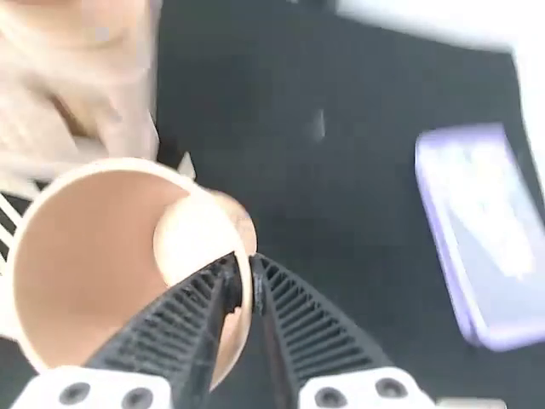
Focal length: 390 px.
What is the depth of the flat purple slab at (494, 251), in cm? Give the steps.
Physical size ~ 24.3 cm
Opposite edges: (458, 126), (522, 346)
Size in pixels = sqrt((522 - 458)**2 + (346 - 126)**2) = 229 px
Distance from the camera = focal length * physical size / size in pixels = 390 * 24.3 / 229 = 41.4 cm
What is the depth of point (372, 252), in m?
0.375
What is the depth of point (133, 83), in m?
0.227
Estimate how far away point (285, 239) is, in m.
0.356
